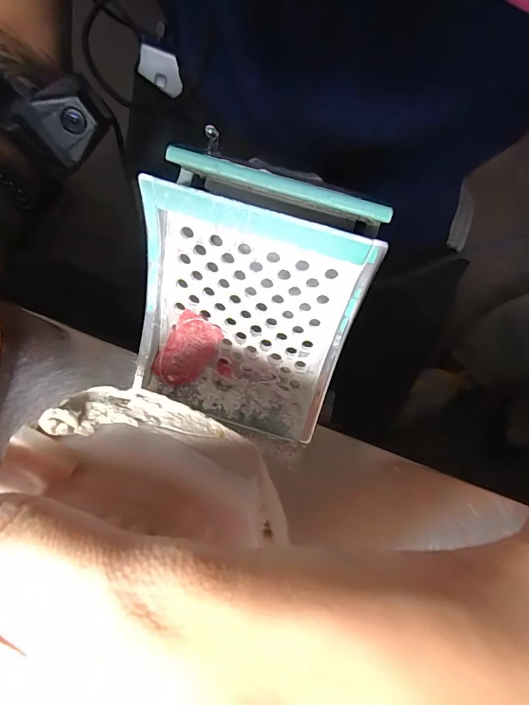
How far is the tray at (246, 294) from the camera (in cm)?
15.0
